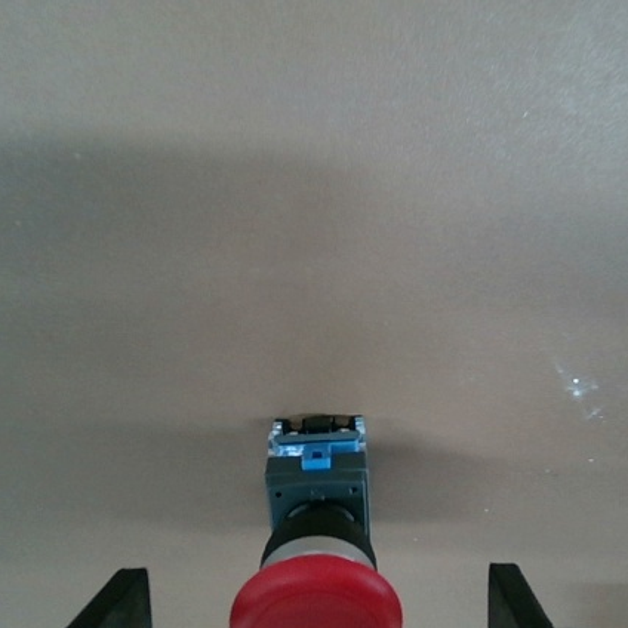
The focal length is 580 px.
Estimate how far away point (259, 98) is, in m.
0.155
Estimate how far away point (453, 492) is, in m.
0.203
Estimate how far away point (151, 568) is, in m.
0.208
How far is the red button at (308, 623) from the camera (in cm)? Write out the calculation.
Real span ≈ 3.7 cm
Opposite edges: (230, 623), (400, 623)
Span in pixels = 400 − 230 = 170 px
Distance from the camera = focal length × real span ÷ span in pixels = 580 × 3.7 ÷ 170 = 12.6 cm
